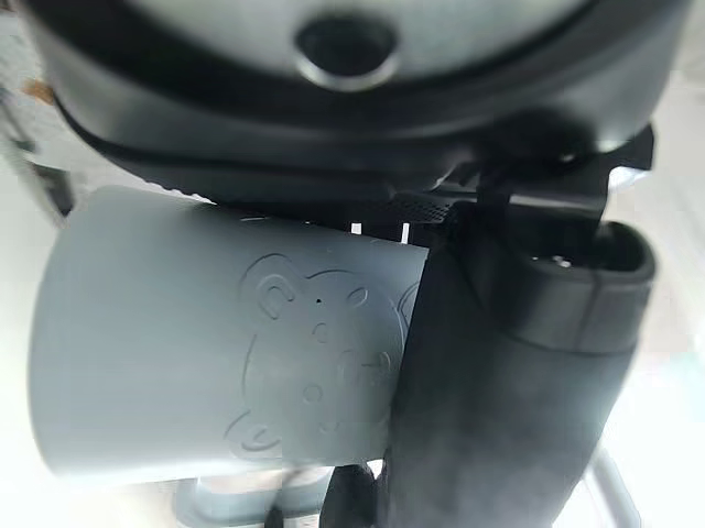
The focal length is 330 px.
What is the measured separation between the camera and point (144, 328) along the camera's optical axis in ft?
0.225

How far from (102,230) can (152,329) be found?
0.024m

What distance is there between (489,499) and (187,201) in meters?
0.092

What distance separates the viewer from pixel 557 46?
0.041m

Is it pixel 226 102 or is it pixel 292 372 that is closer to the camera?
pixel 226 102

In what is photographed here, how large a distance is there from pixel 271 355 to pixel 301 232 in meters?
0.031

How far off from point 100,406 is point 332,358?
4.7 centimetres

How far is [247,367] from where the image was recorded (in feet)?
0.244

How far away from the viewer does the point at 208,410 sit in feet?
0.237

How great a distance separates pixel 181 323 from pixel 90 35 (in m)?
0.050

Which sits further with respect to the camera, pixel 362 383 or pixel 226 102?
pixel 362 383

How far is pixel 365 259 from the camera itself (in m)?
0.088

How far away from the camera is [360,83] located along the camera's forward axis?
45 mm

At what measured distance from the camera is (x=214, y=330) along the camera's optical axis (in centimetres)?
7.2

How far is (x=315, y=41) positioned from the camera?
41 mm

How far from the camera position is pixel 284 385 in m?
0.077

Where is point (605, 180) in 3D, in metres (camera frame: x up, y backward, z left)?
(0.015, -0.052, -0.037)

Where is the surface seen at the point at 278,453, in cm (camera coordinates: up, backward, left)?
(-4.2, -7.9, 2.1)

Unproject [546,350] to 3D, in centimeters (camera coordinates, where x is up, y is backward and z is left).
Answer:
(-1.1, -5.3, -2.8)

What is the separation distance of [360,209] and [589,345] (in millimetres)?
58
